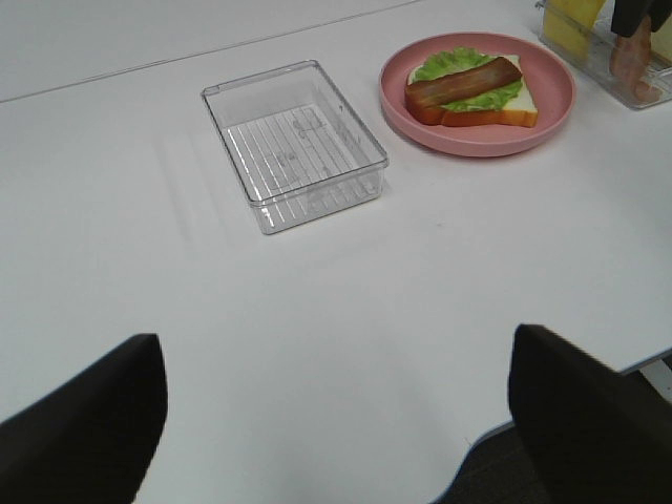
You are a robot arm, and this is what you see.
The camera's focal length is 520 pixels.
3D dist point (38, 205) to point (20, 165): 2.9 in
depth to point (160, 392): 4.6 in
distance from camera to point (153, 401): 4.4 in
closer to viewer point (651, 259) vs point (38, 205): Point (651, 259)
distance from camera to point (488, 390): 14.6 in
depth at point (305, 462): 13.5 in
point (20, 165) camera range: 21.8 in
